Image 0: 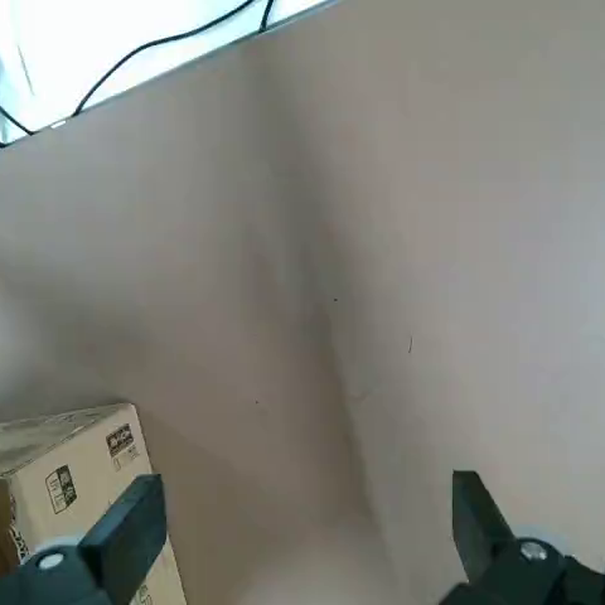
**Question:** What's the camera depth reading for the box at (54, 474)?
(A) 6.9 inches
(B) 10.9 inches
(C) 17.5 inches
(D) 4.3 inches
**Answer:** (C)

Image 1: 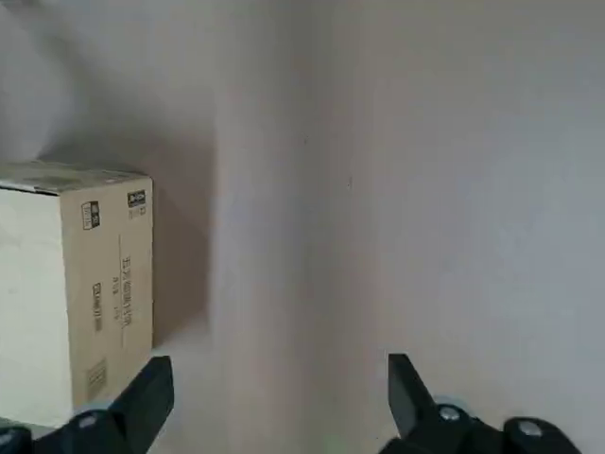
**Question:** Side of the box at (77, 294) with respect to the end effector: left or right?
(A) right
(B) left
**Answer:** (B)

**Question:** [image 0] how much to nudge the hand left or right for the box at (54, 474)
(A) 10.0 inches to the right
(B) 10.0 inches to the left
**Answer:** (B)

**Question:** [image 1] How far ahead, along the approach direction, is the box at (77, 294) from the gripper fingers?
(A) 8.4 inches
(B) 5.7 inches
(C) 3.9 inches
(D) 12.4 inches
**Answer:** (D)

